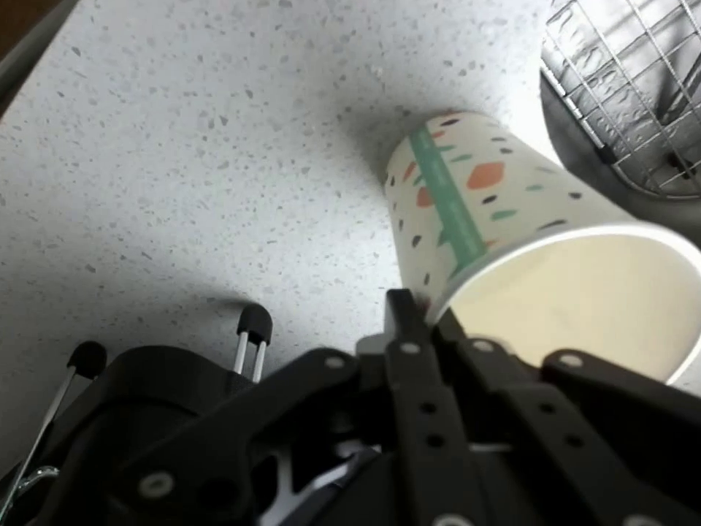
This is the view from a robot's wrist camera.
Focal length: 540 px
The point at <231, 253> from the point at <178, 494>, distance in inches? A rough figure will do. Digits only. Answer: 8
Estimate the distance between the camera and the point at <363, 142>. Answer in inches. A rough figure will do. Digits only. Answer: 9
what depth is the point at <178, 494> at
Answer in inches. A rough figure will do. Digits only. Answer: 3
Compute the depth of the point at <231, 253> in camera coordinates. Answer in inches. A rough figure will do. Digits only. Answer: 11
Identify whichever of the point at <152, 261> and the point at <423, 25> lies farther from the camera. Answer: point at <152, 261>
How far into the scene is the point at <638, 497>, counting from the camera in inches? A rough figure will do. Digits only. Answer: 3
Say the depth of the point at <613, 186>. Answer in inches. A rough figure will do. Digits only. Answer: 20
